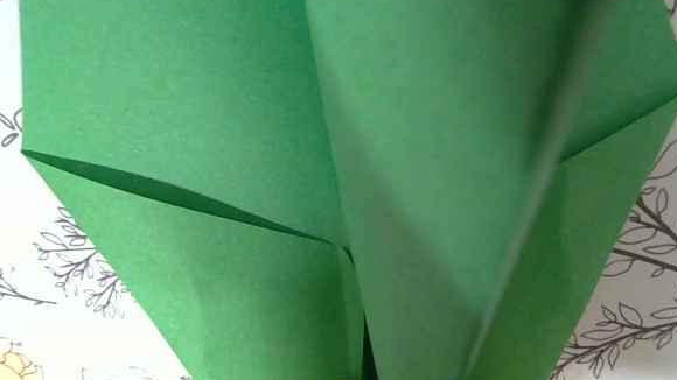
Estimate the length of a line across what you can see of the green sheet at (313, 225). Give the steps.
Physical size ≈ 9.4 cm
Endpoints: (82, 225), (620, 225)
Size in the image = 620 - 82 = 538 px
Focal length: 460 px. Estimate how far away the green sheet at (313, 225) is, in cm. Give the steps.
Depth = focal length · physical size / size in the image = 460 · 9.4 / 538 = 8.0 cm
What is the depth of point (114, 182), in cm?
7.7
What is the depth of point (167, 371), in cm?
9.5
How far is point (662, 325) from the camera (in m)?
0.081
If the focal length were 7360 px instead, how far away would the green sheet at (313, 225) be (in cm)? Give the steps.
Depth = focal length · physical size / size in the image = 7360 · 9.4 / 538 = 128.6 cm
